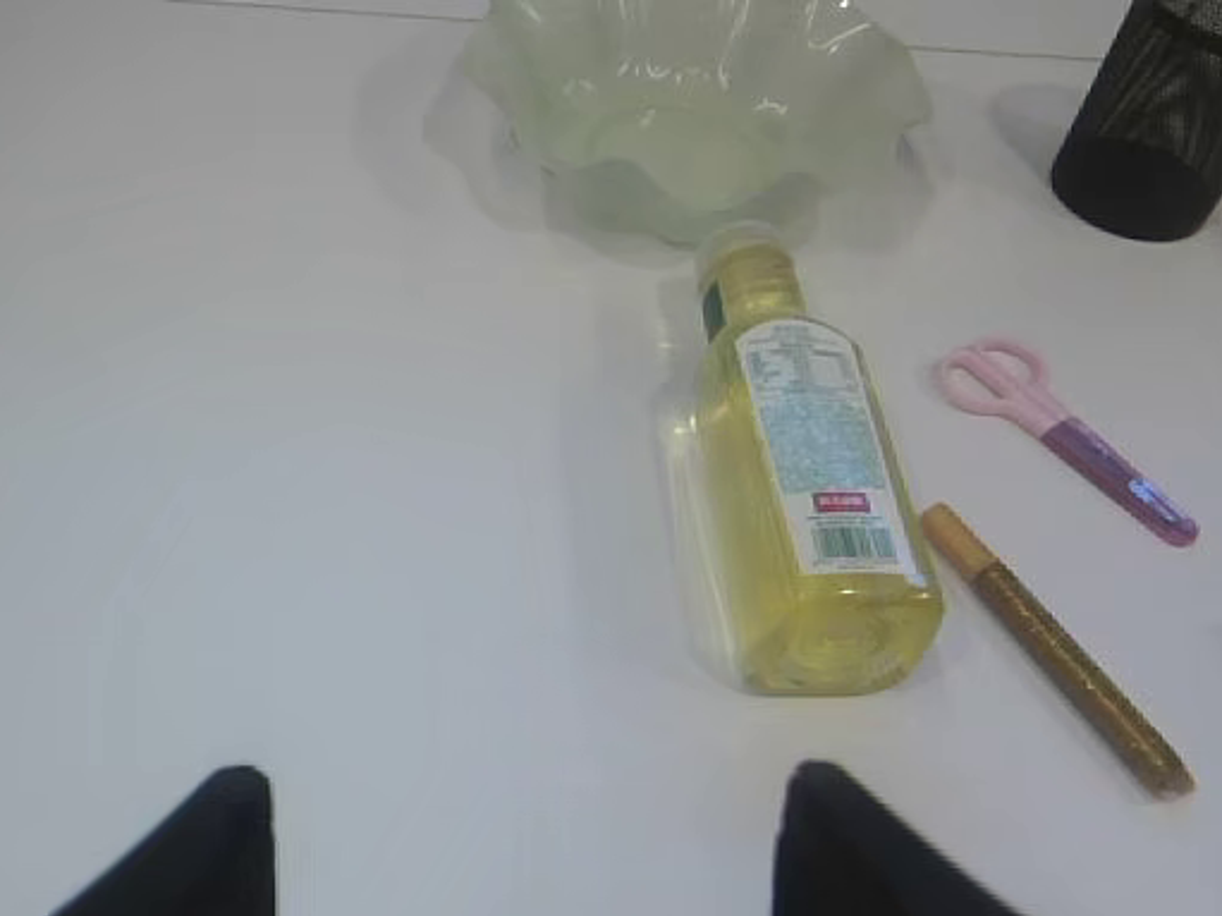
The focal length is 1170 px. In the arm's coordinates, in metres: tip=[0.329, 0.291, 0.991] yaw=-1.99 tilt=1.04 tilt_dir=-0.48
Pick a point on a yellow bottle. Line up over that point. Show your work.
Yellow bottle: at (804, 462)
Spot straight below the gripper: below the picture
Error right in the picture ≈ 0.114 m
Error up in the picture ≈ 0.215 m
Picture right, in the arm's axes = (cos(yaw), sin(yaw)) = (cos(-1.99), sin(-1.99)) = (-0.407, -0.913)
Picture up, in the arm's axes = (-sin(yaw), cos(yaw)) = (0.913, -0.407)
Move = error right × picture right + error up × picture up = 0.114 × (-0.407, -0.913) + 0.215 × (0.913, -0.407) = (0.150, -0.192) m
New position = tip + move = (0.329, 0.291) + (0.150, -0.192) = (0.479, 0.099) m
Length of the move = √(0.150² + (-0.192)²) = 0.244 m
Already lined up (within 0.02 m)? 0.244 ≥ 0.02, so no
